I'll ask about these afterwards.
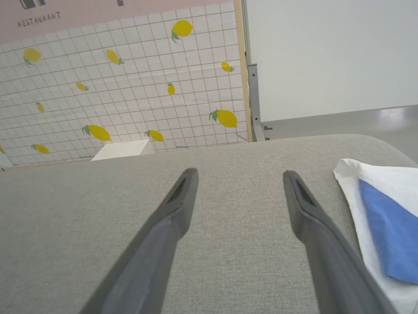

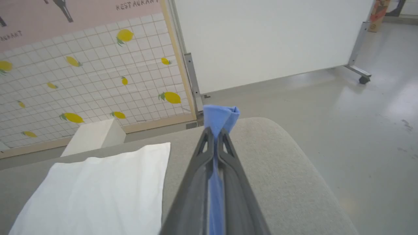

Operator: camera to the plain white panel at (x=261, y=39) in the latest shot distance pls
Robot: 938 millimetres or so.
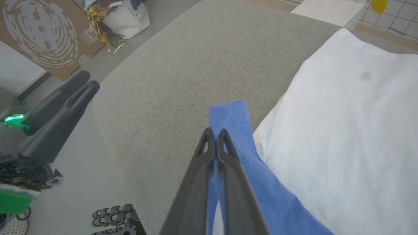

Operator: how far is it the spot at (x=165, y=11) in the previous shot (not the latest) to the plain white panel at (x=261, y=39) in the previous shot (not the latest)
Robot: The distance is about 566 millimetres.
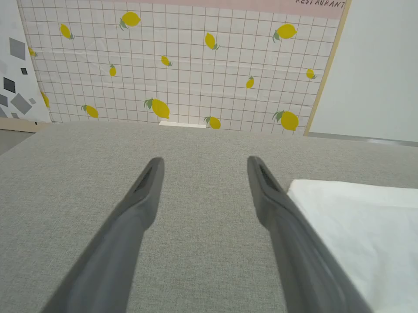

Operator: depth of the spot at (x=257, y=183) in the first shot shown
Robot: I'd estimate 332 millimetres.
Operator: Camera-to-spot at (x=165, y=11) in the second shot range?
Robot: That's 654 millimetres.
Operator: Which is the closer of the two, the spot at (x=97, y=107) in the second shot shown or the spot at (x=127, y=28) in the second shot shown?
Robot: The spot at (x=127, y=28) in the second shot shown is closer.
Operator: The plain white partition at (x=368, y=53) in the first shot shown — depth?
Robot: The camera is 848 millimetres from the plain white partition at (x=368, y=53) in the first shot shown.
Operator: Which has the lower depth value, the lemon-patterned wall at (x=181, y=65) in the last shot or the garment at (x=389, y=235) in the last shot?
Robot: The garment is nearer the lens.
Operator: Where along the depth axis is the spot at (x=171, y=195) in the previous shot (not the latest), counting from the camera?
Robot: Depth: 220 millimetres.
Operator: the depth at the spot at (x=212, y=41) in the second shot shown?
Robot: About 904 millimetres from the camera.
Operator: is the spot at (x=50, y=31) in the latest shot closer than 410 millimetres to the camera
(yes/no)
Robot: no
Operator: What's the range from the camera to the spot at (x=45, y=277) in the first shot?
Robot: The spot at (x=45, y=277) in the first shot sits about 270 millimetres away.
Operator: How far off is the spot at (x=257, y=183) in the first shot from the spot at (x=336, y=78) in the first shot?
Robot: It comes to 883 millimetres.
